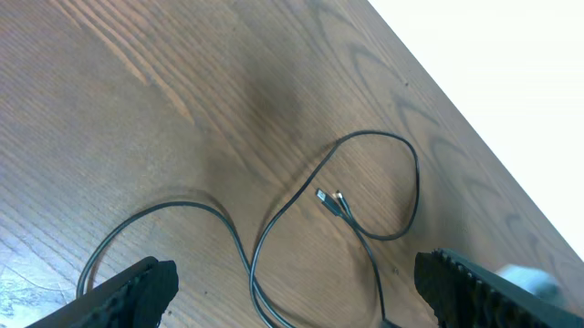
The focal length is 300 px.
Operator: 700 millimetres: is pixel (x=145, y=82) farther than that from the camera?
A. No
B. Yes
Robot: A
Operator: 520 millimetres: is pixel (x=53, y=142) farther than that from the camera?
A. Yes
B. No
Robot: B
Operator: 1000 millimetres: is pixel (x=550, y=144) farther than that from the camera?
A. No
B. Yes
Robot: A
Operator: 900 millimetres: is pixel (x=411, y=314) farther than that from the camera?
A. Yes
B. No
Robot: B
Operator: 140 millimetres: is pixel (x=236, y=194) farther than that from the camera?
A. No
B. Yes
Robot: B
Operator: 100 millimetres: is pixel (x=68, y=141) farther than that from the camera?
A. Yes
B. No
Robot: A
